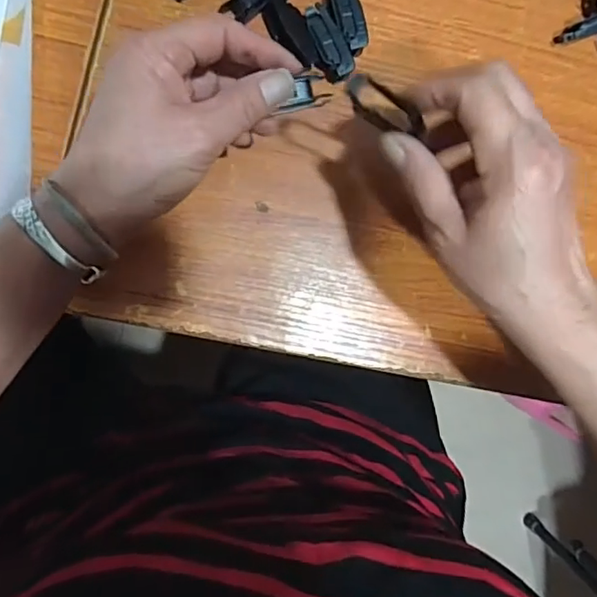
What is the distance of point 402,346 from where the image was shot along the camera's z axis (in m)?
0.352

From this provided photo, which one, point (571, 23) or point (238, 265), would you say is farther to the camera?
point (571, 23)

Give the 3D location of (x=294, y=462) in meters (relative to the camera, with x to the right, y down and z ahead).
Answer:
(-0.003, 0.109, 0.377)

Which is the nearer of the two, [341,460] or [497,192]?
[497,192]

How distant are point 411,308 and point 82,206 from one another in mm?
213

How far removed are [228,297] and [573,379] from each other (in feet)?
0.622

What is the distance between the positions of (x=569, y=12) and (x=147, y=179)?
1.086 ft

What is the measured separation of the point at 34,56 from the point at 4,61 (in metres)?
0.018

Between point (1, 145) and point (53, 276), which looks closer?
point (53, 276)

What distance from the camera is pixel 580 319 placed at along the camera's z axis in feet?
0.832

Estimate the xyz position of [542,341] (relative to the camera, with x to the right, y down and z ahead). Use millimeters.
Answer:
(113, 19, 256)

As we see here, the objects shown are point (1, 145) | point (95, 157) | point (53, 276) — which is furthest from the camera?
point (1, 145)

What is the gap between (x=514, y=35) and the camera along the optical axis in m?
0.363

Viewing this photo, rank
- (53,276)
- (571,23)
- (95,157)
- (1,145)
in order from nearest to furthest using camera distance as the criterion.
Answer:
(95,157) < (53,276) < (1,145) < (571,23)

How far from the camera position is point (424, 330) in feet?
1.158

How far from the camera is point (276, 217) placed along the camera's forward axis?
34.0cm

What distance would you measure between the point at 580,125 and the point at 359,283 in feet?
0.642

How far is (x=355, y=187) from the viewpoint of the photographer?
34.6 cm

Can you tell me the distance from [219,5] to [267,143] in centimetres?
9.2

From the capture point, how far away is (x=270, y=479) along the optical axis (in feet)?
1.136

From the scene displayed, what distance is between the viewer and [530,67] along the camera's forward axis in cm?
36.2

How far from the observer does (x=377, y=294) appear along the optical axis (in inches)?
13.75

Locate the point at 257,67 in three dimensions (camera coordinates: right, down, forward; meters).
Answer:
(-0.021, -0.119, 0.265)
